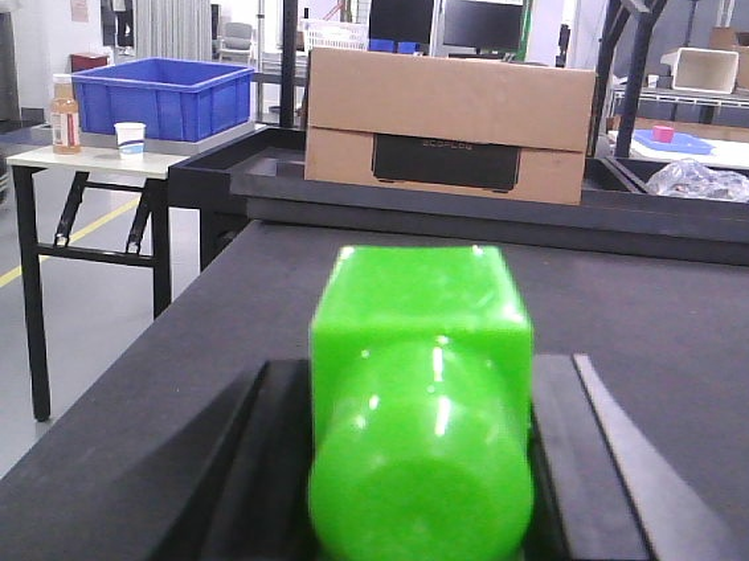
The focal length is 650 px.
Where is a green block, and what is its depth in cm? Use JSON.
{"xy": [421, 323], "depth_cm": 9.0}
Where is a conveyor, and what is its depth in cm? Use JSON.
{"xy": [741, 323], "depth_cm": 84.6}
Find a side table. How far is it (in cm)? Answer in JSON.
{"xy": [78, 163], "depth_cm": 144.8}
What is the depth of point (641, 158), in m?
2.08
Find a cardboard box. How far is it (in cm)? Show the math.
Location: (451, 111)
Opposite edges: (306, 110), (587, 138)
Apparent size = √((587 - 306)² + (138 - 110)²) = 282 px
True size ≈ 44.3 cm
Distance from the camera = focal length × true size / apparent size = 650 × 44.3 / 282 = 102.1 cm
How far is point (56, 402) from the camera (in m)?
1.76
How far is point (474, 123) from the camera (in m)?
1.02
